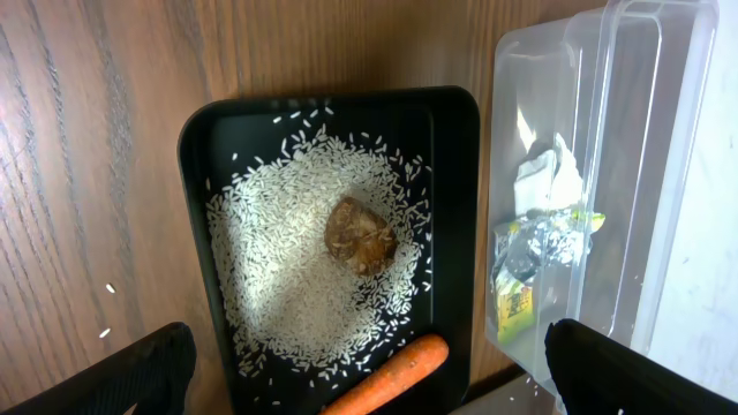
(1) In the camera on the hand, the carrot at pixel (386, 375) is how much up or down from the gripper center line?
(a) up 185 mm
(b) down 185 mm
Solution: b
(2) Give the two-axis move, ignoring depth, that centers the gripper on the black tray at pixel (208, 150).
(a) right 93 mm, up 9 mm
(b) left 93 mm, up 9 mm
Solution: b
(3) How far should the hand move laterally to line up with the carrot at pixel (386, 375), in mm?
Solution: right 13 mm
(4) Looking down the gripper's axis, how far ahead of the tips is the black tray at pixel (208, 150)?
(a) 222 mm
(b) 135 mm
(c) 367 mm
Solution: b
